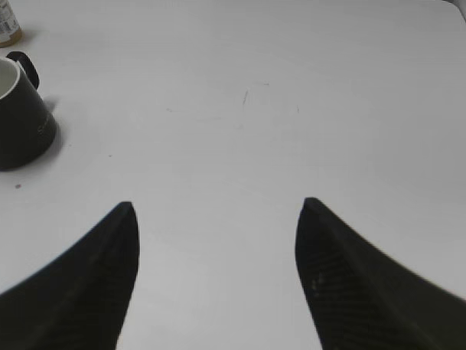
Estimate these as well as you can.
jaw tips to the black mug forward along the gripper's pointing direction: 10.2 inches.
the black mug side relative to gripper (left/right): Left.
